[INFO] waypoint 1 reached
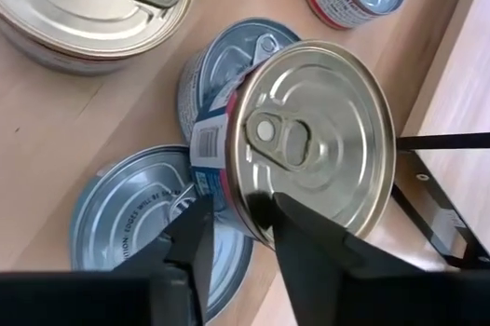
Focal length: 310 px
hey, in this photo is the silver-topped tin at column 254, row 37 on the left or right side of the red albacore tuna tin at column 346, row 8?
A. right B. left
B.
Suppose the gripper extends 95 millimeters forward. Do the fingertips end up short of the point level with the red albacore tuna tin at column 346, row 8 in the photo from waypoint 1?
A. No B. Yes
B.
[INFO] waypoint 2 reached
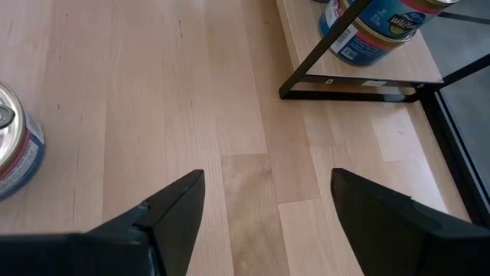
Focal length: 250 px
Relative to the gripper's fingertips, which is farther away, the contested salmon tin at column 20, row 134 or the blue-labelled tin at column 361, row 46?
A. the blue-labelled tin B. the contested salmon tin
A.
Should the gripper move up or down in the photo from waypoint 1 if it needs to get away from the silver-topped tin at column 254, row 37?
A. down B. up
A.
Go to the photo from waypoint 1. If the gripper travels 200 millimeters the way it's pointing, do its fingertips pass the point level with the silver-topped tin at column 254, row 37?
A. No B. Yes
B.
